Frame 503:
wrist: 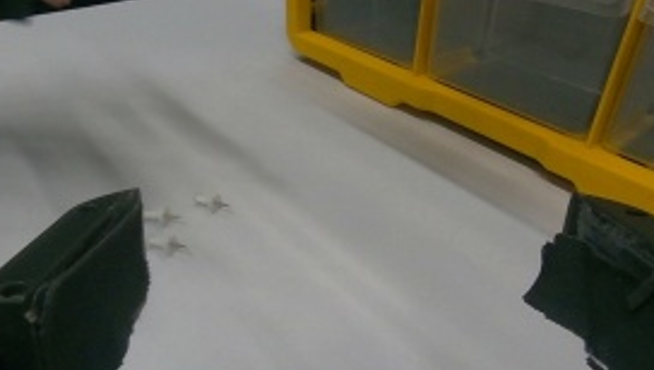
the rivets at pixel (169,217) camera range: 26.3 centimeters
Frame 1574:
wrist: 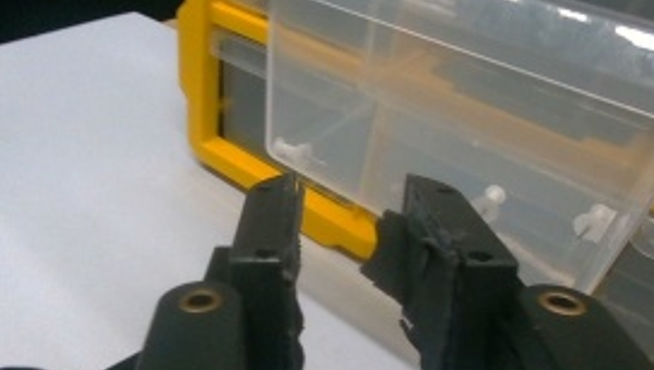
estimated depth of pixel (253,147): 34.7 centimeters
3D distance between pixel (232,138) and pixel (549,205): 25.2 centimeters
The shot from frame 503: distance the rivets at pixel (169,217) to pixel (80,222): 18.5 centimeters
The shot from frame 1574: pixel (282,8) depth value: 15.7 centimeters
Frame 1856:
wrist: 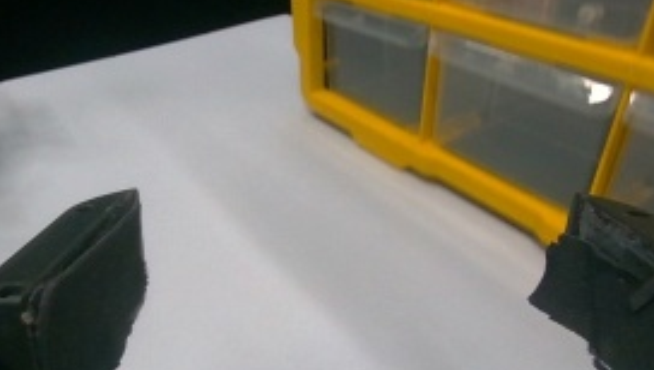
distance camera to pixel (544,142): 29.7 centimeters
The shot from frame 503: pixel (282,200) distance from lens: 27.7 centimeters
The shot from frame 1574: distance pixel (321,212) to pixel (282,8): 17.2 centimeters
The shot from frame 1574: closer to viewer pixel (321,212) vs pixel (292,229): Pixel (292,229)
